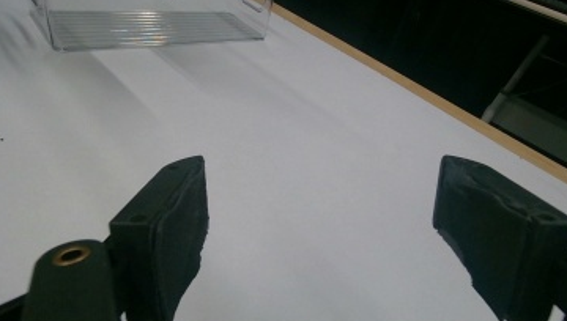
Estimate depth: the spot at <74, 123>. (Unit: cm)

Approximately 24.9 cm

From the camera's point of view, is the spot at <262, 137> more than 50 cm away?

No

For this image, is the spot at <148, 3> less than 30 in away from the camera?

Yes

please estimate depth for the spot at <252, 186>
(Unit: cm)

Approximately 24.5 cm

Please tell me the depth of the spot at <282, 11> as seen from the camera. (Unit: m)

Approximately 0.662 m

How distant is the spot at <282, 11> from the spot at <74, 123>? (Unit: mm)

Approximately 512 mm

